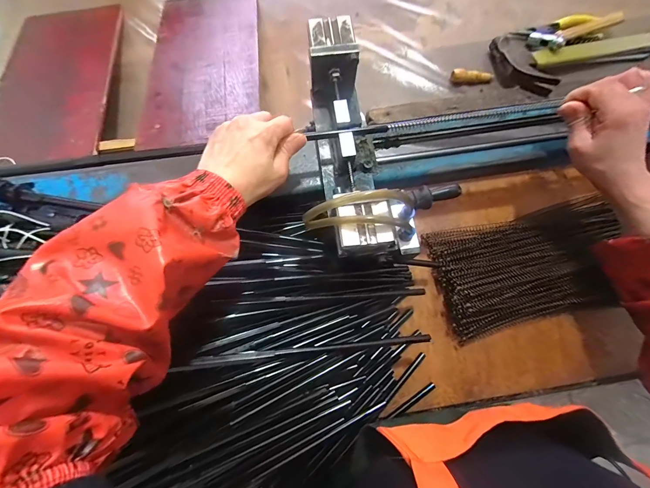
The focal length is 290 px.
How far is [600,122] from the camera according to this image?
0.323 metres

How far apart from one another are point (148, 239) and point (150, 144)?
0.878ft

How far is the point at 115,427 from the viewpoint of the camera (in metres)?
0.171

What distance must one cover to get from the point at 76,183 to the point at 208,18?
0.380 metres

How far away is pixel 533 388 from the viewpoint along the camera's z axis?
40.1 cm

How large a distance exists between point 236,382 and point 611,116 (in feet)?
1.614

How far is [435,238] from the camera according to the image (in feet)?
1.429

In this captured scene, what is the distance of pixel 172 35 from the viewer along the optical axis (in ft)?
1.655

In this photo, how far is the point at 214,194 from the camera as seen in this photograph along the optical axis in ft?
0.831

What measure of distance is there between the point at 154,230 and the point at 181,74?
38.0cm

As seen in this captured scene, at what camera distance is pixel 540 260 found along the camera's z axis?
41.5 centimetres

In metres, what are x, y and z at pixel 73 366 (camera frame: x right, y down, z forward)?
(-0.133, 0.064, 0.153)

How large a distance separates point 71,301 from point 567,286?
0.542 meters

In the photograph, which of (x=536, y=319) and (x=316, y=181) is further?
(x=536, y=319)

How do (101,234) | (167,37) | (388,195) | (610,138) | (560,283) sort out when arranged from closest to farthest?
(101,234) < (388,195) < (610,138) < (560,283) < (167,37)

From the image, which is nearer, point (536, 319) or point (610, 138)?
point (610, 138)

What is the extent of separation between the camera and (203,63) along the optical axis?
0.468 m

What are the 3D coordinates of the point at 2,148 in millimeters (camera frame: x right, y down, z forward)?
(-449, -133, 405)

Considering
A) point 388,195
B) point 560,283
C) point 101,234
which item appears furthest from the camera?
point 560,283

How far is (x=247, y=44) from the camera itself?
1.582ft

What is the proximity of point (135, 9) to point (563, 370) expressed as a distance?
97.0 cm

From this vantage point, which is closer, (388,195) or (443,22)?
(388,195)

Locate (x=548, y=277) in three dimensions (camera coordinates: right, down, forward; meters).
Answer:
(0.312, 0.047, 0.405)
